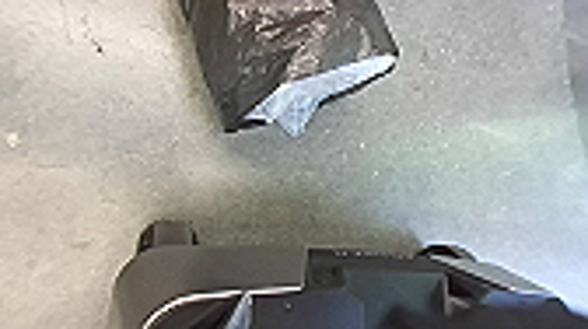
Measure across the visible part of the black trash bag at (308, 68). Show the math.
Real span ≈ 26.7 cm
Endpoints: (204, 68), (390, 68)
Span in the image = 390 - 204 = 186 px
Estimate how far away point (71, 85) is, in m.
0.478
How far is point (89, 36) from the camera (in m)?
0.489
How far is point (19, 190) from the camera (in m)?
0.455
